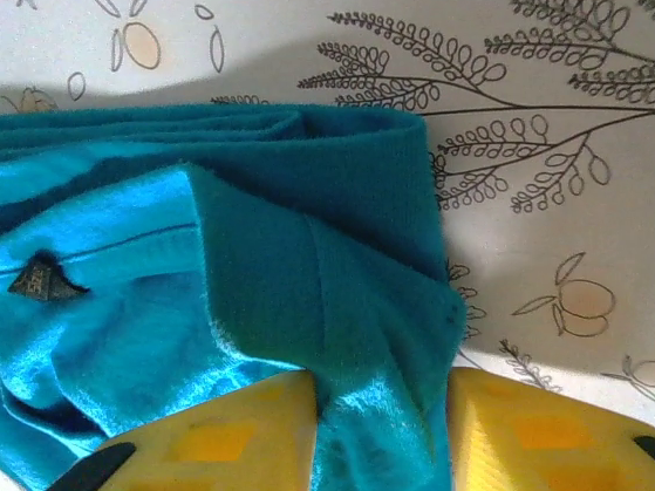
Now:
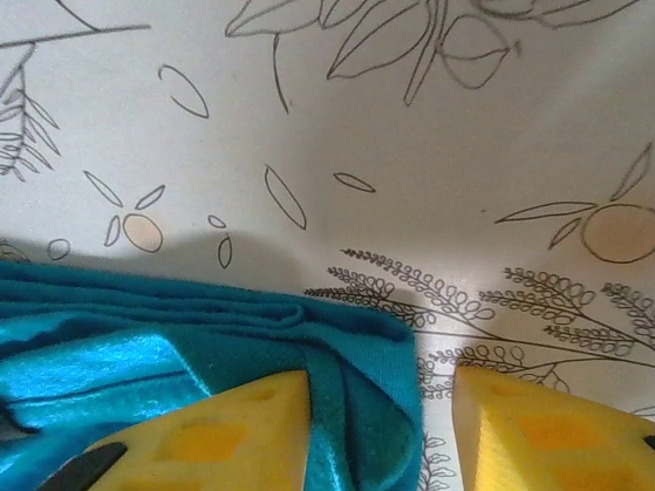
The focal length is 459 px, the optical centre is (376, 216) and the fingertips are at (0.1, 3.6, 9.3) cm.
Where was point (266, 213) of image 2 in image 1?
out of view
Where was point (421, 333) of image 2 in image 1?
[425, 116]
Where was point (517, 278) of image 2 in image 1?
[527, 9]
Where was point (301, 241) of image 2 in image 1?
[287, 16]
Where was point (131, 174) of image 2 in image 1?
out of view
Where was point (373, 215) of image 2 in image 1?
out of view
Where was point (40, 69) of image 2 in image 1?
out of view
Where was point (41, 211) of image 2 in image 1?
[55, 42]
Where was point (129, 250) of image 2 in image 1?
[133, 71]
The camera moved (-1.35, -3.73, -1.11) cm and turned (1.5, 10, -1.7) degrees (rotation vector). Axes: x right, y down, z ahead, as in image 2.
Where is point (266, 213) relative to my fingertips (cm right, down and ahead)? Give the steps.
Same point in image 1: out of view, so can't triangulate
Depth ≈ 8.4 cm
Right of the camera = (x - centre x) · depth / focal length = (266 - 376) · 8.4 / 459 = -2.0 cm
Down from the camera = (y - centre y) · depth / focal length = (213 - 216) · 8.4 / 459 = -0.1 cm
From the fingertips = (right, down, depth) - fingertips = (-2.0, -0.1, 8.4) - (0.1, 3.6, 9.3) = (-2.1, -3.7, -0.9) cm
Between the fingers? no
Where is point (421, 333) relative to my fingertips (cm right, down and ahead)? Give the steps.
Same point in image 1: (425, 116)
Lens distortion: small
With the camera's turn undone = (425, 116) rotated by (-1.5, -10, 1.7) degrees = (347, 129)
Shift in y = 129 - 333 = -204 px
Pixels from centre = 129 - 216 = -87 px
Depth = (focal length · move down - pixels from centre · move ahead) / shift = (459 · (-3.73) - (-87) · (-1.11)) / (-204) = (-1712.07 - 96.57) / (-204) = -1808.64 / (-204) = 8.9 cm
Right of the camera = (x - centre x) · depth / focal length = (421 - 376) · 8.9 / 459 = 0.9 cm
Down from the camera = (y - centre y) · depth / focal length = (333 - 216) · 8.9 / 459 = 2.3 cm
From the fingertips = (right, down, depth) - fingertips = (0.9, 2.3, 8.9) - (0.1, 3.6, 9.3) = (0.8, -1.3, -0.4) cm
Between the fingers? maybe
